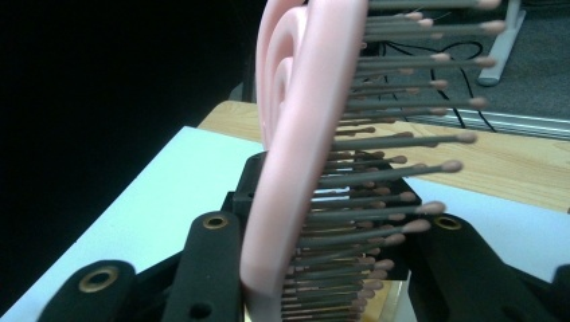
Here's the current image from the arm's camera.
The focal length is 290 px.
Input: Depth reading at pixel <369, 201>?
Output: 7.3 cm
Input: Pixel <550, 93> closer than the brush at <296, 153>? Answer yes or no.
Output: no
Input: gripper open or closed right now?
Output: The black jaws are apart, so it's at least partly open.
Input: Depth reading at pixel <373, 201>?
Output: 7.3 cm
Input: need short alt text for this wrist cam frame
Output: Pink hairbrush between black gripper jaws
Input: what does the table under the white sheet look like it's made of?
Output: Light-coloured wood
